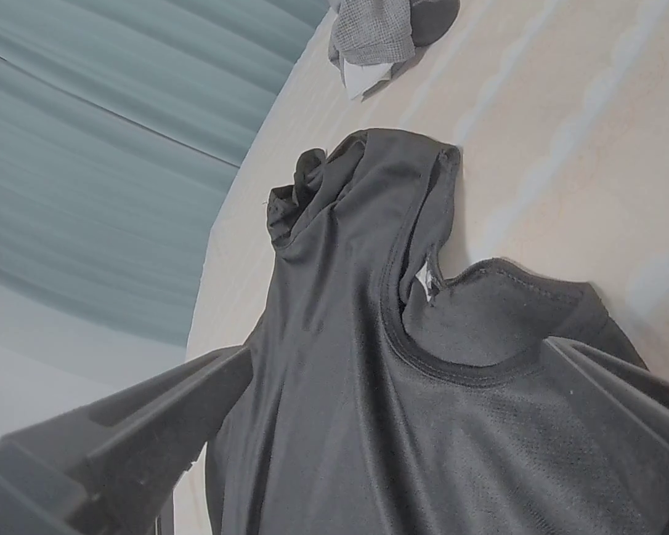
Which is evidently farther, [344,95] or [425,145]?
[344,95]

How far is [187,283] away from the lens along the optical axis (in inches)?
82.32

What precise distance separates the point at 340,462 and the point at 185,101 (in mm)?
1585

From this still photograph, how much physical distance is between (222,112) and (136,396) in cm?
159.7

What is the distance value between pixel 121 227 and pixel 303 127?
1663 millimetres

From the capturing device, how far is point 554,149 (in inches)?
4.98

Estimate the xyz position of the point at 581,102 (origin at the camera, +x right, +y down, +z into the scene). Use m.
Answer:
(0.122, -0.077, 0.114)

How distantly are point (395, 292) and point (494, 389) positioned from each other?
0.087 metres

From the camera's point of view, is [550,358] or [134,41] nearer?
[550,358]

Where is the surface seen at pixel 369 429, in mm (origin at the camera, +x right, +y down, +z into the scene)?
(19, 100, 193)

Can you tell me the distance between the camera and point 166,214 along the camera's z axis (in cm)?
171.3

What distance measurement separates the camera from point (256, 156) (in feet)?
3.266

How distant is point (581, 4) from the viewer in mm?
110

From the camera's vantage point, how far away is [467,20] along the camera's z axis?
20.6 centimetres

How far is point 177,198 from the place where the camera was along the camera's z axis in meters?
1.659

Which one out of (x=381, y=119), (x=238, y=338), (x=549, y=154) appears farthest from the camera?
(x=238, y=338)

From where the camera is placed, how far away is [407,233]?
8.24 inches

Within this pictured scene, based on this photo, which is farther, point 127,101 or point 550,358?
point 127,101

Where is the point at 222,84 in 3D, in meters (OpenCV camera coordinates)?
(-0.547, -0.811, 1.295)

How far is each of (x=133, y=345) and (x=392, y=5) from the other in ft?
9.053

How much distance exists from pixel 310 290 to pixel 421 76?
22.5 centimetres

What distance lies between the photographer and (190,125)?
140.3 centimetres

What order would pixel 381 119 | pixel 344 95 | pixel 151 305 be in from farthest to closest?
pixel 151 305 → pixel 344 95 → pixel 381 119
